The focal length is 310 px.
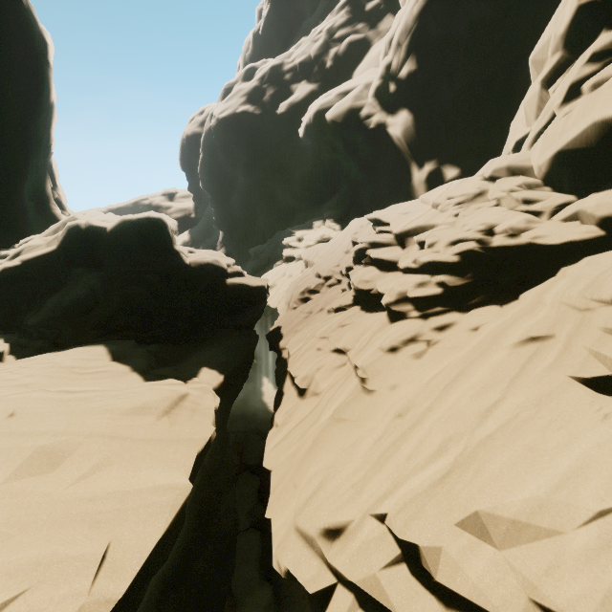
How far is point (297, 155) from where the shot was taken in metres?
41.2

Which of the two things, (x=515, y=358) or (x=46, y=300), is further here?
(x=46, y=300)

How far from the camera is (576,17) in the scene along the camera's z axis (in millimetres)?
9219

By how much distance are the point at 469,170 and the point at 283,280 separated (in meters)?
17.5

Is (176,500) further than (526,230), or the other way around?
(526,230)

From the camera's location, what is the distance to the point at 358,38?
1583 inches

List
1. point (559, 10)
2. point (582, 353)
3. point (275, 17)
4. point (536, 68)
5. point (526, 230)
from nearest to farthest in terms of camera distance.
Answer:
point (582, 353), point (526, 230), point (559, 10), point (536, 68), point (275, 17)

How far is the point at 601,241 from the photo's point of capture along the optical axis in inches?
294

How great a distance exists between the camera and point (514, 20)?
67.3 ft

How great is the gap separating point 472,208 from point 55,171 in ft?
127

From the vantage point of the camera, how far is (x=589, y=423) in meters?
4.50

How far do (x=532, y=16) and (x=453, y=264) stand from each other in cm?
2314

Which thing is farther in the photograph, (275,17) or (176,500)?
(275,17)

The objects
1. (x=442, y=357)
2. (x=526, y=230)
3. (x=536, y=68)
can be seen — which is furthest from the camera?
(x=536, y=68)

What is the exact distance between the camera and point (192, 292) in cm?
1329

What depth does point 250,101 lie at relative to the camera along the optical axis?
4866cm

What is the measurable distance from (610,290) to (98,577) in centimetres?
902

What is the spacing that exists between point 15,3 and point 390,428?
1241 inches

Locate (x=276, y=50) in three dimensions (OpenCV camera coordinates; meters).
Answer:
(-6.07, -53.24, 63.69)

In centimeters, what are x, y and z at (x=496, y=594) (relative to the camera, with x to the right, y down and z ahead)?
(219, 331, 352)

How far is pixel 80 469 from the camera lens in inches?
201

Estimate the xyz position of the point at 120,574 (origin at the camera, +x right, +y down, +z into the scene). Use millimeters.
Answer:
(-2339, 3373, 3848)

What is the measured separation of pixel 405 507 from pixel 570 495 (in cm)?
221
